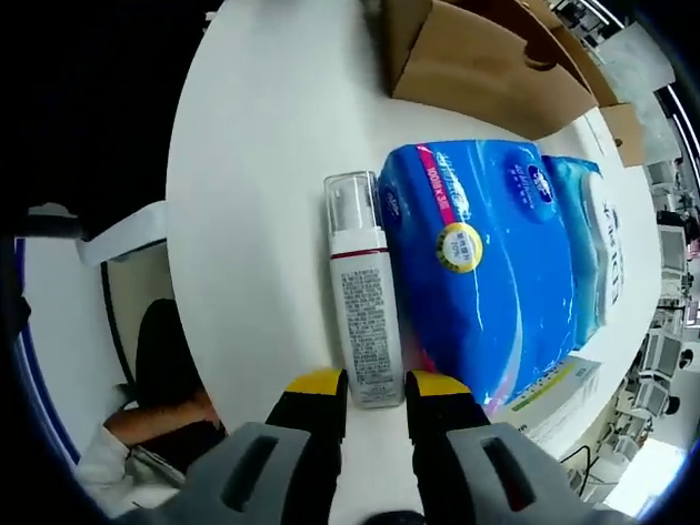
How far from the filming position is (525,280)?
0.265 ft

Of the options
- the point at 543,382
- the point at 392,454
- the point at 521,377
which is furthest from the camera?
the point at 392,454

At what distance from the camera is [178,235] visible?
128mm

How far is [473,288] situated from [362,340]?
5.4cm

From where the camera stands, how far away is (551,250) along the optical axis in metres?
0.084

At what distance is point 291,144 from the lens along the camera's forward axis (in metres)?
0.136

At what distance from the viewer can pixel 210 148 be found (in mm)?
132

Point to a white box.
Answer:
[561,391]

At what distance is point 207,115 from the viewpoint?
133mm

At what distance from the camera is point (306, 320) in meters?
0.132

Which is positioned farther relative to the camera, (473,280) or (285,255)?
(285,255)

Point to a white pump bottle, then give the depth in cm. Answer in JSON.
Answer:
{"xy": [365, 290], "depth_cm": 10.4}

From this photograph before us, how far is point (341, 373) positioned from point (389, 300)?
0.136ft

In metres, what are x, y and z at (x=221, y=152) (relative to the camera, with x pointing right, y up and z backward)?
(-0.091, 0.076, -0.132)

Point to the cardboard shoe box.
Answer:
(483, 63)

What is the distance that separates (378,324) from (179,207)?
15.1cm

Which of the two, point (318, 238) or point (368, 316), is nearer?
point (368, 316)

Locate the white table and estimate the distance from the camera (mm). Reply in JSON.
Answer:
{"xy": [261, 162], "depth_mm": 134}

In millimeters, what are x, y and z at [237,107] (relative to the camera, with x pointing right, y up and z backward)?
(-89, 119, -135)

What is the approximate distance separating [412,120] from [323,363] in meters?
0.177

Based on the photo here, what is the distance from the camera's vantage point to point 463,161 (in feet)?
0.272

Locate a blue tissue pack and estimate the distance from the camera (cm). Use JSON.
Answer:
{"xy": [500, 256], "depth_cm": 8.0}
